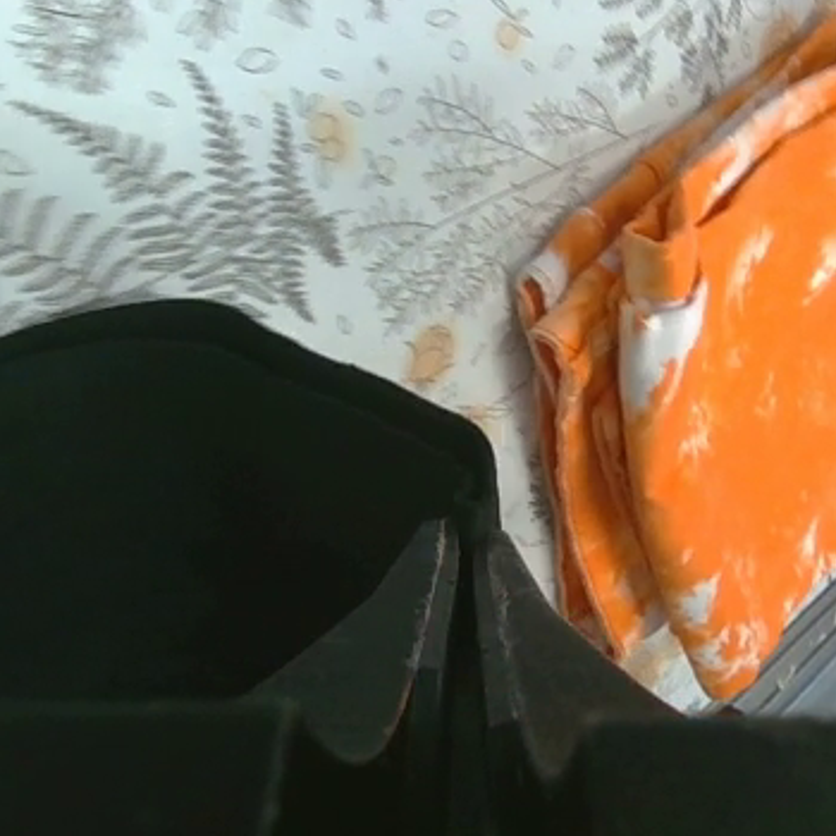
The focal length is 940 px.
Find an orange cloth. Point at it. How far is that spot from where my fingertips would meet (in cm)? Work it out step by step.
Where the fingertips would meet: at (464, 547), depth ~ 14.9 cm
Orange cloth: at (669, 364), depth ~ 31.4 cm
Ahead = object depth - fingertip depth = 31.4 - 14.9 = 16.5 cm
Right of the fingertips ~ 6.7 cm
Down from the fingertips ~ -4.1 cm
Distance = sqrt(ahead**2 + right**2 + down**2) = sqrt(16.5**2 + 6.7**2 + (-4.1)**2) = 18.3 cm
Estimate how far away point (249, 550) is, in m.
0.248
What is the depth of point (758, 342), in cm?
41.5
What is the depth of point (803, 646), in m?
0.631
